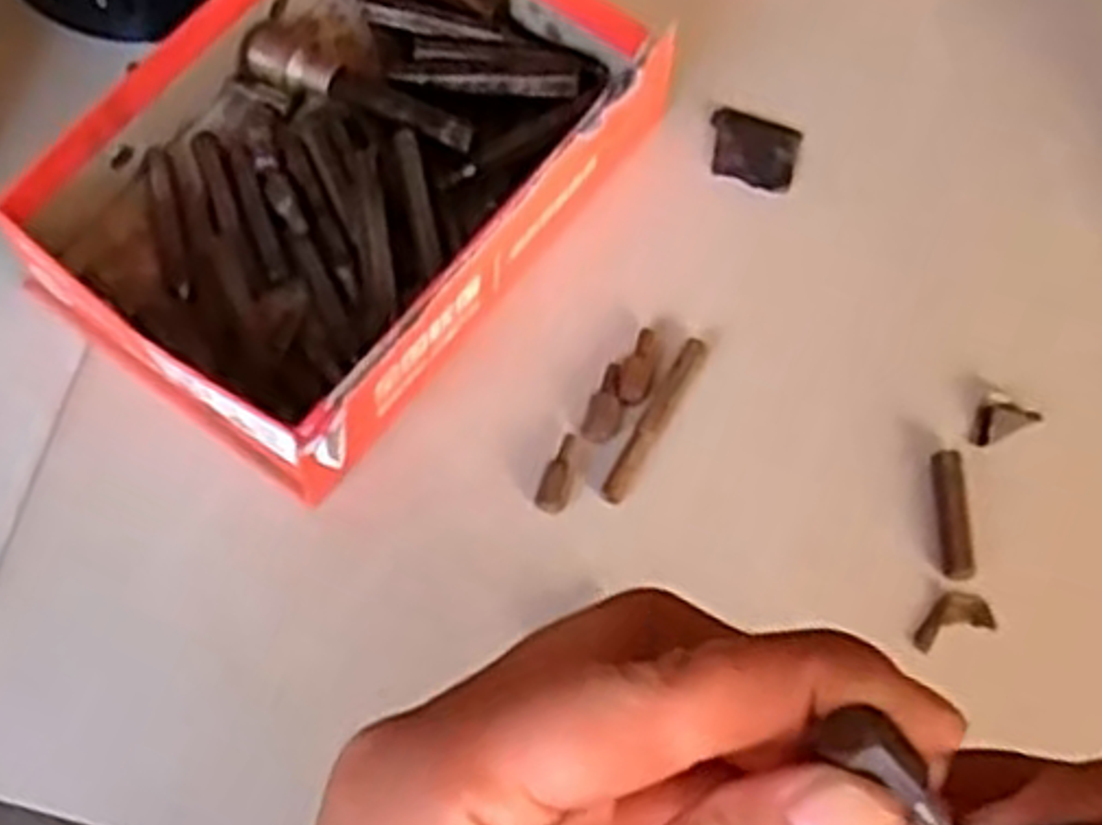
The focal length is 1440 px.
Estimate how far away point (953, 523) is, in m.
0.494
